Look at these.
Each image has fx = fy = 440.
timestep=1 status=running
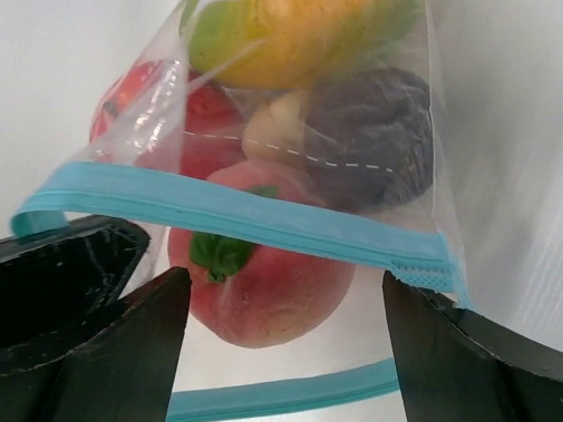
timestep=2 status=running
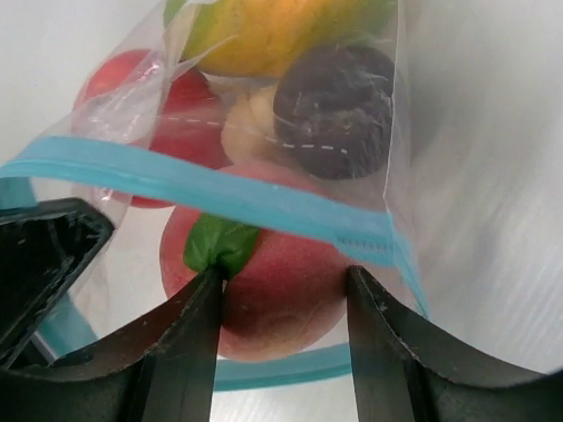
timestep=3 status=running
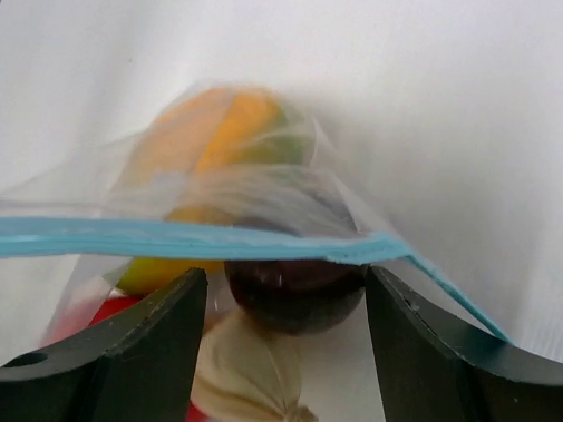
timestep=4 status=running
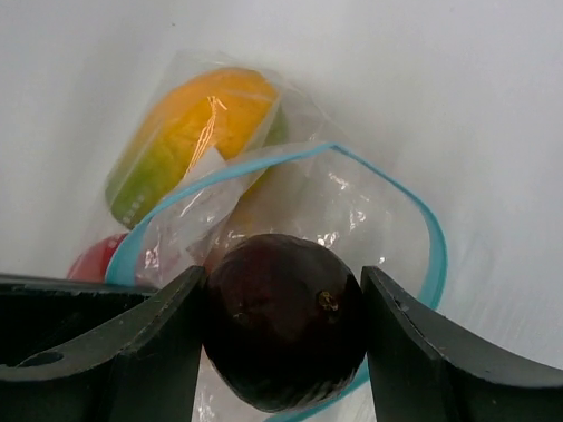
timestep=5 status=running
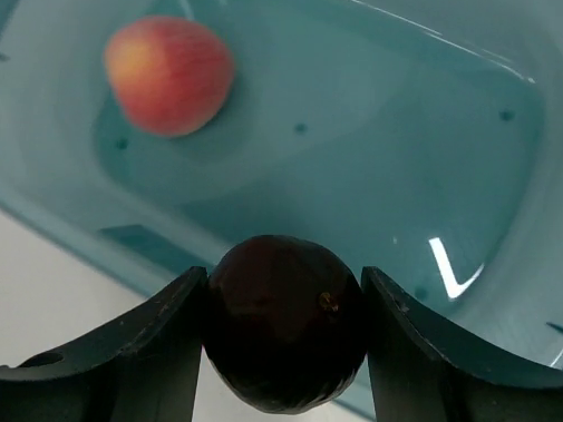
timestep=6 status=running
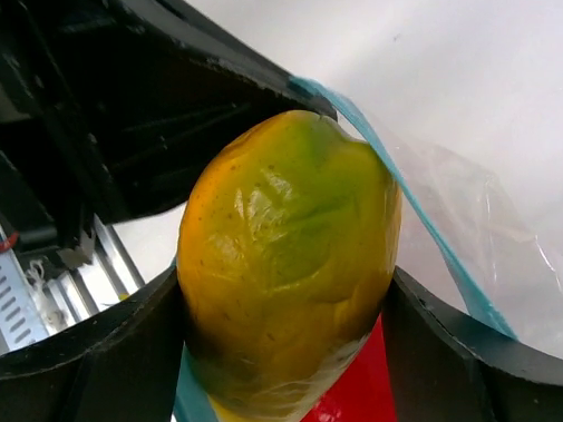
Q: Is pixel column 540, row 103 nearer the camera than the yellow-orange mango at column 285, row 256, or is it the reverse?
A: The closer one is the yellow-orange mango at column 285, row 256.
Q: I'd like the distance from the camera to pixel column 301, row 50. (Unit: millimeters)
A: The depth is 349 millimeters.
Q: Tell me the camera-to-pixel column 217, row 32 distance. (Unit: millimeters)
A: The depth is 131 millimeters.
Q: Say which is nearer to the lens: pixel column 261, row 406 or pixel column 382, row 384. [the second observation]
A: Going with pixel column 382, row 384.
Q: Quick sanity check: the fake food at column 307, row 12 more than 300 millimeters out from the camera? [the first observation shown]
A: Nope
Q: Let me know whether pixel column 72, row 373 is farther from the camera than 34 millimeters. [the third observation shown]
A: Yep
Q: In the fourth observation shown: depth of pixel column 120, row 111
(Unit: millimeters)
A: It's about 317 millimeters away.
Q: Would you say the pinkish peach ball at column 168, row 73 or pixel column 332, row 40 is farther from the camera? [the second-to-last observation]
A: That would be pixel column 332, row 40.
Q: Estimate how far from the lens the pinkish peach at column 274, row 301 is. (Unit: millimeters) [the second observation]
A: The pinkish peach at column 274, row 301 sits about 128 millimeters away.
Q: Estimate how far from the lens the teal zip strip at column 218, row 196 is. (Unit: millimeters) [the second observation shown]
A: 103 millimeters from the camera.
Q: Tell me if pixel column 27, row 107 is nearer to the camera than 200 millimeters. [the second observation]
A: Nope
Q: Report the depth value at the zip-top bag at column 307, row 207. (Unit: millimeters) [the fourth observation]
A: 243 millimeters or so.
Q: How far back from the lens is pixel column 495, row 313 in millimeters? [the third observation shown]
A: About 151 millimeters from the camera.
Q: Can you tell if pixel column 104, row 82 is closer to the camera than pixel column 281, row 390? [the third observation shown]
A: Nope
